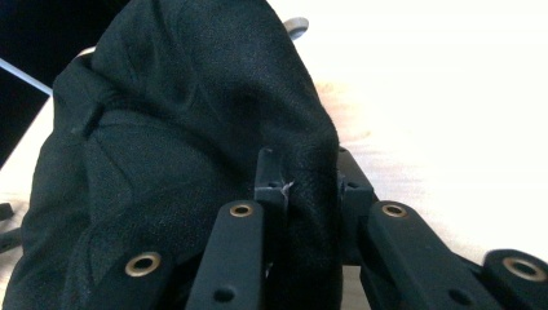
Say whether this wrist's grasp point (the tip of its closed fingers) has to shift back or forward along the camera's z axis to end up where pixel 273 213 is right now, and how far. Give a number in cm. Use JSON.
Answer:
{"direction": "back", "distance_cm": 2.9}

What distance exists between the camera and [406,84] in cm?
27.7

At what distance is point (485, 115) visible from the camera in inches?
9.16

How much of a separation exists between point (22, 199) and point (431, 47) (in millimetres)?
617

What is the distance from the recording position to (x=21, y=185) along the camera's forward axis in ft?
1.542

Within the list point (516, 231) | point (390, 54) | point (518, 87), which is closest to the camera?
point (516, 231)

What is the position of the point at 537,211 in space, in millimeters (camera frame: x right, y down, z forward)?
(178, 38, 189)

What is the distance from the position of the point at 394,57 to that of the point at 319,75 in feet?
0.268

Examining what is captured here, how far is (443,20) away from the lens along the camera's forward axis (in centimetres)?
30.1

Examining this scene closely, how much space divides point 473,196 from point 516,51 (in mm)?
150

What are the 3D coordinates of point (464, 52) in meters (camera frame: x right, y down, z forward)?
(0.186, -0.100, 0.271)

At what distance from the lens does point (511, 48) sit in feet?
0.834

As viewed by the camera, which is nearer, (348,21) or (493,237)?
(493,237)

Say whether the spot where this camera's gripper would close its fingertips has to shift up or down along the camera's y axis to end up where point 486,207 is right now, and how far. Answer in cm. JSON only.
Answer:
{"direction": "down", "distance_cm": 3.1}

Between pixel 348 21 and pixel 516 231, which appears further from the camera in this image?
pixel 348 21

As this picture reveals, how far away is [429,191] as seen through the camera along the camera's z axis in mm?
220

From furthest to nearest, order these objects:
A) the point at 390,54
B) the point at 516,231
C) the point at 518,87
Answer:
the point at 390,54 > the point at 518,87 > the point at 516,231

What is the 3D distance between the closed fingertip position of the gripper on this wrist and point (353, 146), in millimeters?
166

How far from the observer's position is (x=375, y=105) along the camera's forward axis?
278mm

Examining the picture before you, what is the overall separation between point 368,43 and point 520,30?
13.6 cm

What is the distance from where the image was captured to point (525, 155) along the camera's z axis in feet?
0.676

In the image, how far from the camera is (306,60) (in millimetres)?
348

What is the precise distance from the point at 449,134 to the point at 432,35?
0.127 m

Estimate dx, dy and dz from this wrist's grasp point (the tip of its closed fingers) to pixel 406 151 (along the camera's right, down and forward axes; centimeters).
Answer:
(10.6, -0.9, 13.0)

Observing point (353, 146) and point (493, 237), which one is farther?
point (353, 146)

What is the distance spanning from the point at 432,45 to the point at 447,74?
0.043 m

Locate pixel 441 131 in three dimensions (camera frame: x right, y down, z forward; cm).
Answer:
(14.4, -2.0, 24.0)
